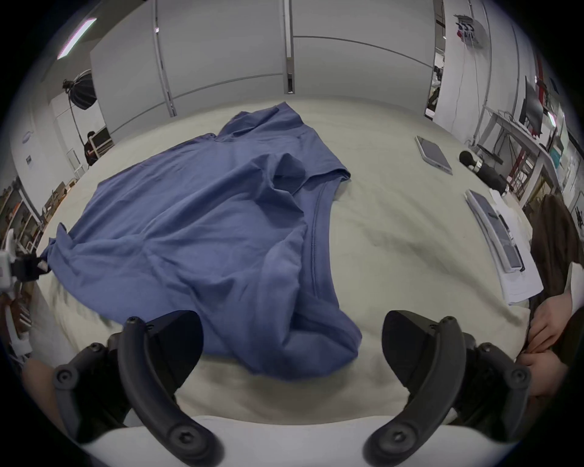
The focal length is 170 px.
<question>How far does point (208, 257) lie from the point of view of this shot? Reply in plain English.</question>
<answer>Around 13.7 centimeters.</answer>
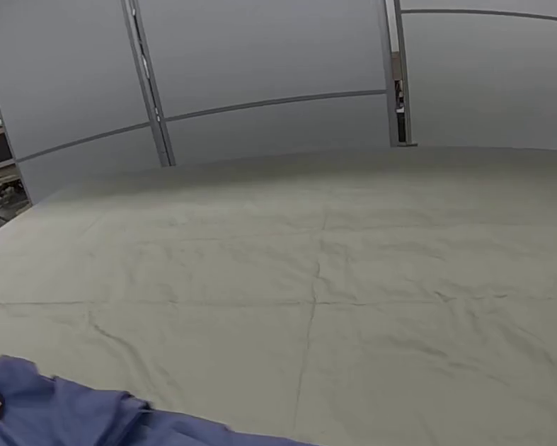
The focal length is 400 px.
<question>How far does point (338, 424) lie from the point of view of this shot? Reply in plain English.</question>
<answer>Around 34.2 centimeters.</answer>
